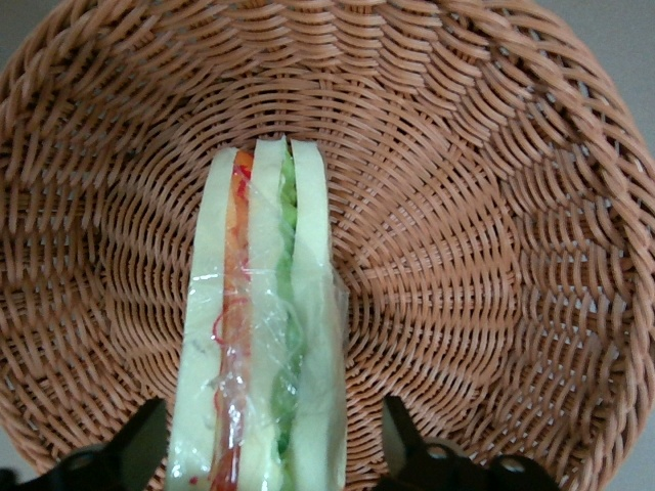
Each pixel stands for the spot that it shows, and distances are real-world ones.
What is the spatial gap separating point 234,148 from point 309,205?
0.046 m

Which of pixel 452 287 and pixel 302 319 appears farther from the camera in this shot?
pixel 452 287

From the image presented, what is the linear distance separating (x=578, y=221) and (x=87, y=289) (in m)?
0.234

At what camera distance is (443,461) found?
101 millimetres

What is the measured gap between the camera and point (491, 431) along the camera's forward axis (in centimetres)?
19.8

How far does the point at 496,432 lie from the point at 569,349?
0.057 metres

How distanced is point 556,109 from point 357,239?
0.311ft

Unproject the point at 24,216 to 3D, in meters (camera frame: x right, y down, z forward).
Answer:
(-0.136, -0.015, 0.175)

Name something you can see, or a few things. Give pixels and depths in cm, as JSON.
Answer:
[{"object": "sandwich", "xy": [261, 338], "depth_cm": 12.2}]

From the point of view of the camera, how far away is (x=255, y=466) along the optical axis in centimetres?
10.6

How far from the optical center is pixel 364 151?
0.182 m

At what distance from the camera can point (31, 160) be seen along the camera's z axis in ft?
0.541

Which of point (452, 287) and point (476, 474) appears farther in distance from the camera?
point (452, 287)

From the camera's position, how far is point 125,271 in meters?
0.206

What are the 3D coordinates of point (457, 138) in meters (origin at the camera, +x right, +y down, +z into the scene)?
(0.057, -0.050, 0.175)

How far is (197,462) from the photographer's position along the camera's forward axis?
10.7cm

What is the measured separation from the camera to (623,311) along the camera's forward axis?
0.149m

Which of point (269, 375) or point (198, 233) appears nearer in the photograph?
point (269, 375)
